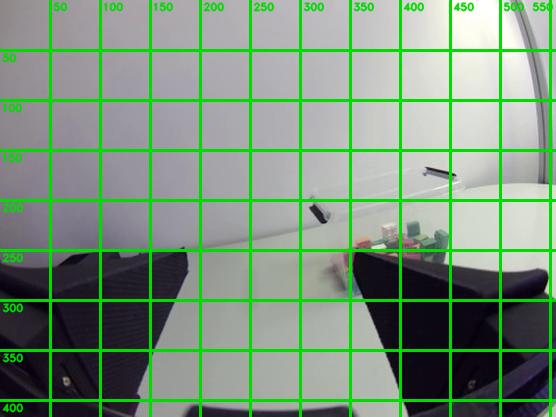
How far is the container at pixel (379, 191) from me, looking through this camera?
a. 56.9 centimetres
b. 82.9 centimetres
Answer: a
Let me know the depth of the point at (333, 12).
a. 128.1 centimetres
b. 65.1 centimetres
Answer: b
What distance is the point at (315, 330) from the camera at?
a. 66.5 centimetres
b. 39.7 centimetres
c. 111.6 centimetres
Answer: b
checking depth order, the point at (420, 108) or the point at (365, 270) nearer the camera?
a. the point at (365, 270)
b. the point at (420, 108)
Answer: a
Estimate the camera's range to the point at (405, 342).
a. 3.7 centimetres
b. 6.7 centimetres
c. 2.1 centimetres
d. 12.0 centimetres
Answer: b
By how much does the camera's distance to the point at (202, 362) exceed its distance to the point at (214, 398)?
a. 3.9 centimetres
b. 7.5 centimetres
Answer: b
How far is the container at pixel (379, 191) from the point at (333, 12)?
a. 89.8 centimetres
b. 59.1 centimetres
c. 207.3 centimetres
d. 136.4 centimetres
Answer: b
